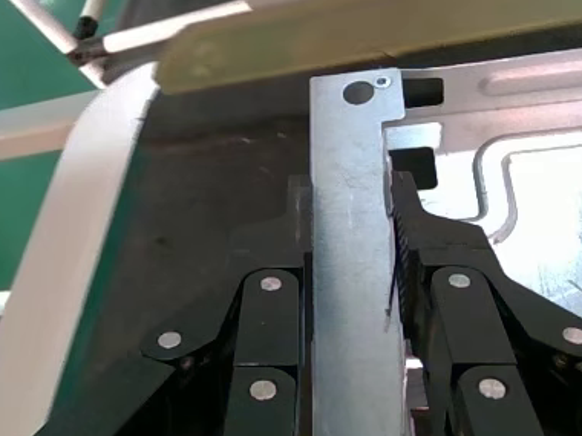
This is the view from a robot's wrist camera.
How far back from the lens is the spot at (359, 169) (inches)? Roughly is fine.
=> ~7 inches.
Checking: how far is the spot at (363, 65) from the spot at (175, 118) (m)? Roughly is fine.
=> ~0.08 meters.
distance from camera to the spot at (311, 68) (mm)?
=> ~261 millimeters.
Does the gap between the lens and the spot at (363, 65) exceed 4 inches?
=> Yes.
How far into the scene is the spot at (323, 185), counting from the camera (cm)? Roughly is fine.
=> ~17 centimeters.
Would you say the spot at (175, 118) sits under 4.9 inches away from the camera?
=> No.
